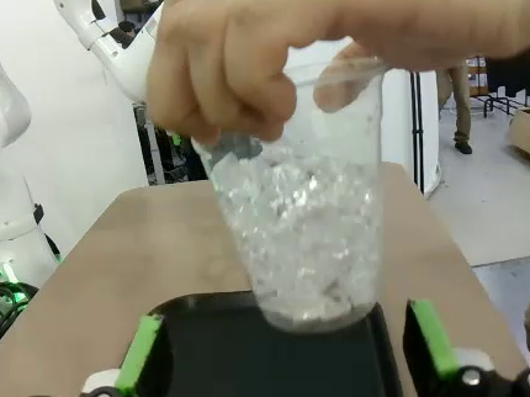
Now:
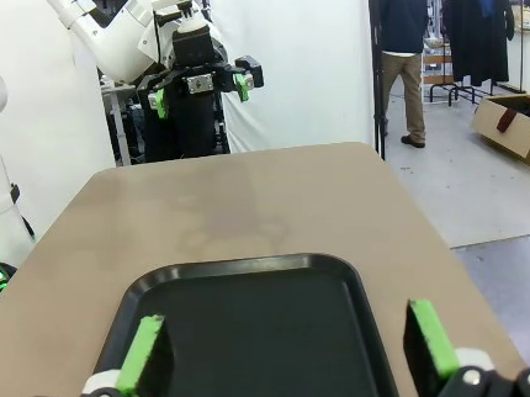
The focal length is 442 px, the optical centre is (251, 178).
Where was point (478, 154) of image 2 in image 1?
[514, 167]
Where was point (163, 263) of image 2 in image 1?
[182, 292]
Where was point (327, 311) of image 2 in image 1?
[348, 347]
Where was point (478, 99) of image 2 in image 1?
[513, 110]
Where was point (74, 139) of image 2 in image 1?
[104, 155]
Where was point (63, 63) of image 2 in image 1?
[92, 79]
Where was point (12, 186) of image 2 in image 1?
[36, 207]
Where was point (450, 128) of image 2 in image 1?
[486, 140]
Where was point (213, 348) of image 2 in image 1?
[228, 384]
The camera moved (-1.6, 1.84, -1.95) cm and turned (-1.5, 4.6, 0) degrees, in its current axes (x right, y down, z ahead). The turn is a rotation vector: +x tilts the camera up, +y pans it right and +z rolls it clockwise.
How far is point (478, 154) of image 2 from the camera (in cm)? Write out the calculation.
Same point in image 1: (514, 167)
Lens distortion: too large to triangulate
Depth ≈ 314.9 cm
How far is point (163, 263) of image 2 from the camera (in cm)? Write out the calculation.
Same point in image 1: (182, 292)
Lens distortion: small
With the camera's turn undone = (182, 292) rotated by (1.5, -4.6, 0) degrees = (146, 281)
Shift in y = 281 − 263 = 18 px
Pixels from centre = 281 − 178 = 103 px
Depth = (focal length × move down − pixels from centre × move ahead) ÷ shift = (442 × 1.84 − 103 × (-1.95)) ÷ 18 = (813.28 − (-200.85)) ÷ 18 = 1014.13 ÷ 18 = 56.3 cm
